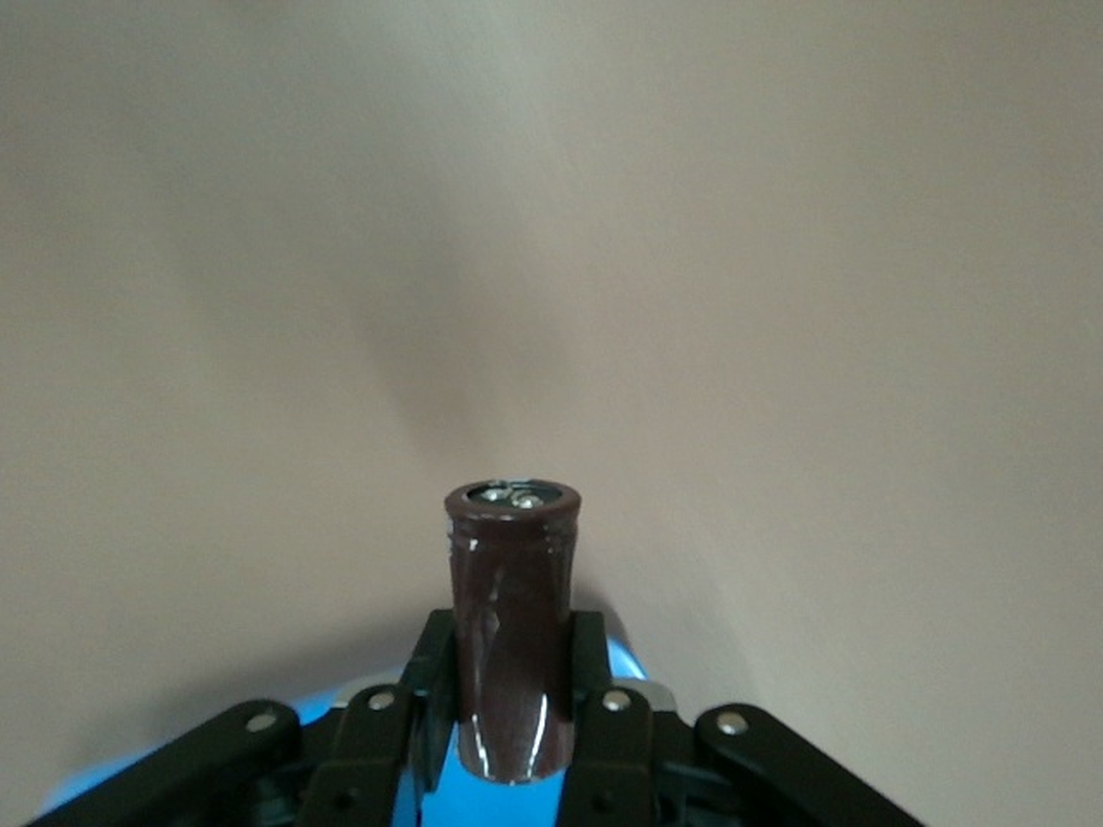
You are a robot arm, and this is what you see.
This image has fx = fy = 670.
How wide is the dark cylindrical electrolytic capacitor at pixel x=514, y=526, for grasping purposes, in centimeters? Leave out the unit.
2.4
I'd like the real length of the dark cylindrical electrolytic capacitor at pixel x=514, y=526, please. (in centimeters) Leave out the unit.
6.7
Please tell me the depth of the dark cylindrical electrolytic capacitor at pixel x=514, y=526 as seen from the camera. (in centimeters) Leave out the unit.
13.6
